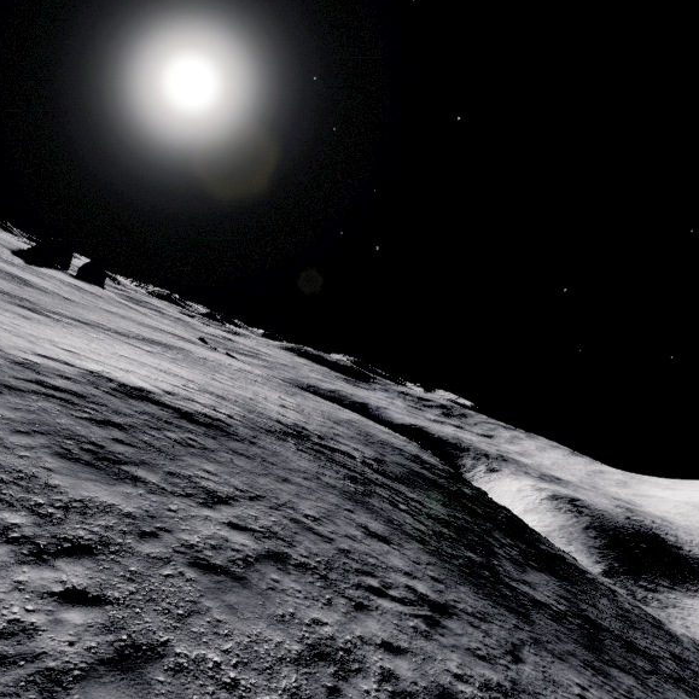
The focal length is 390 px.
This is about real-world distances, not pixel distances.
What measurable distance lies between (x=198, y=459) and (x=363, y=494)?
7925mm

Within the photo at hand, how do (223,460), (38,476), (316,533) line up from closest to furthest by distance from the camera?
1. (38,476)
2. (316,533)
3. (223,460)

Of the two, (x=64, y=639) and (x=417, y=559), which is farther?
(x=417, y=559)

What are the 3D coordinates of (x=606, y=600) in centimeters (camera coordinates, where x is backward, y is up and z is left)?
(-2385, -1493, -1523)

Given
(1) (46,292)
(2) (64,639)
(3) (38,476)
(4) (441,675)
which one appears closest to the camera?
(2) (64,639)

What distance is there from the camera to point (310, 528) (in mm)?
11239

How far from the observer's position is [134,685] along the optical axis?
463cm

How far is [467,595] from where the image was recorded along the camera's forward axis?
1298cm

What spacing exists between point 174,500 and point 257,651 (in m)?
4.13

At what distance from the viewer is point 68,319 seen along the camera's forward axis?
2655cm

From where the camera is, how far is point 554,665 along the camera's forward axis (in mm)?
11752

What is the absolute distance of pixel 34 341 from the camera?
1669cm

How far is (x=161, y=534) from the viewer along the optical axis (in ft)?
24.8

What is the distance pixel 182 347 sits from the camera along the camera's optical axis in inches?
1532

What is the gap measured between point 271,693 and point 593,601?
2359cm

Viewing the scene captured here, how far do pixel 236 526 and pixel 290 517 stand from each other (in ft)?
7.62

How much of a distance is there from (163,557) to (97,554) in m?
1.10

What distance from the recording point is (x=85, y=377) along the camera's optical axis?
14.4 m

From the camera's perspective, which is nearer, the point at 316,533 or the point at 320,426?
the point at 316,533

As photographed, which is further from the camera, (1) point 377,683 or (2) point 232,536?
(2) point 232,536

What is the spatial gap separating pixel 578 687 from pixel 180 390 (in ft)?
59.5

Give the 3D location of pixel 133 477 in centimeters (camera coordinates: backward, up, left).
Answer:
(-911, -302, 510)

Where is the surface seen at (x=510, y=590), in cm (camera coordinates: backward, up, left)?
(-1594, -965, -638)
